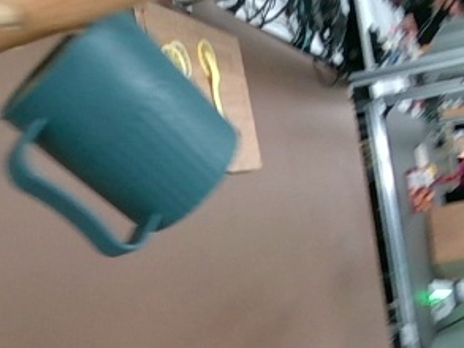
Prompt: depth from camera for the cup at column 133, row 132
Tell me briefly.
Response: Roughly 278 mm from the viewpoint.

Prompt: Let me know whether the cup at column 133, row 132 exceeds 200 mm in width.
Response: nope

